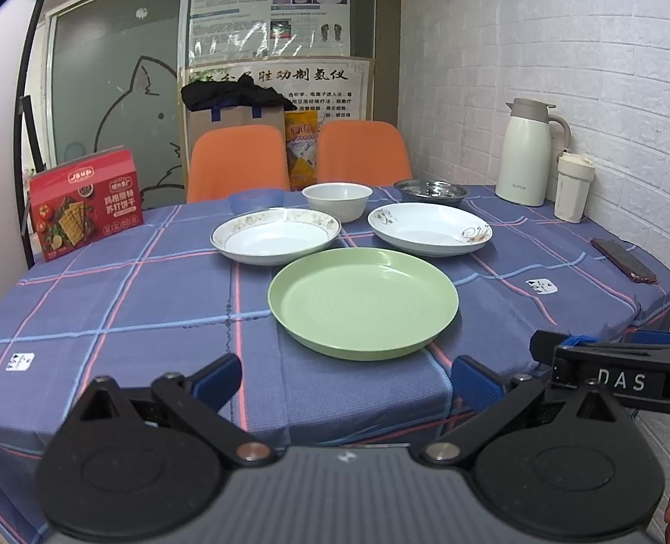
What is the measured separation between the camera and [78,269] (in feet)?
1.248

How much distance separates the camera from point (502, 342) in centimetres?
25.0

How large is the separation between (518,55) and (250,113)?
1029 millimetres

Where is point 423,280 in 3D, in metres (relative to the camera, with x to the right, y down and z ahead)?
(0.094, 0.008, 0.335)

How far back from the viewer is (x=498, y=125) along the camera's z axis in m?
0.810

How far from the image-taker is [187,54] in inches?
44.78

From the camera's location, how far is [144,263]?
39.7 cm

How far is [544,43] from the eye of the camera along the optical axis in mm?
534

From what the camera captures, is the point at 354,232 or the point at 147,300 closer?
the point at 147,300

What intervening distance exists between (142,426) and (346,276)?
11.88 inches

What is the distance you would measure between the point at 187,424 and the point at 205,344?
0.203 metres

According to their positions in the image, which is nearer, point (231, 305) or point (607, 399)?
point (607, 399)

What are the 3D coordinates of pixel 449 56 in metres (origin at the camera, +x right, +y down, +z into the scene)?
(0.415, -0.812, 0.952)

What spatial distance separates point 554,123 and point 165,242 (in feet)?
2.867

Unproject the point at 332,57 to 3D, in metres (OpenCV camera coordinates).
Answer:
(-0.024, -1.015, 1.286)

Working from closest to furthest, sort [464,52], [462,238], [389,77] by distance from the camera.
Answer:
[462,238] < [464,52] < [389,77]

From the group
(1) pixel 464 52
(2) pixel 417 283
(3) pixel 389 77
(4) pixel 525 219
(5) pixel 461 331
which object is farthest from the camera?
(3) pixel 389 77

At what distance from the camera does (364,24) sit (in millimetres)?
1220

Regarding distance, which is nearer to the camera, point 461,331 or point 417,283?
point 461,331

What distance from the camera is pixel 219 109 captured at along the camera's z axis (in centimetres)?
115.4

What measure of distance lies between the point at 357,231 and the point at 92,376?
0.396 meters

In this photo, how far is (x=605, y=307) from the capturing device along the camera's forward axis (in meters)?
0.284

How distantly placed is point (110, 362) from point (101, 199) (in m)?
0.394
